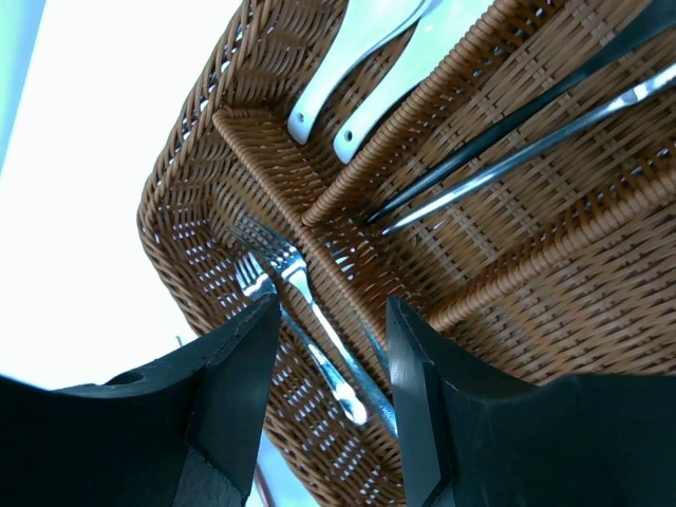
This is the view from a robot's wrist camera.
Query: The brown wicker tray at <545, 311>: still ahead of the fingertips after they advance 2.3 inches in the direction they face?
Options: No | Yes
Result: No
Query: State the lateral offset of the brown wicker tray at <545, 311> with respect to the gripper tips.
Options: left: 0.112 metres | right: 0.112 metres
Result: right: 0.112 metres
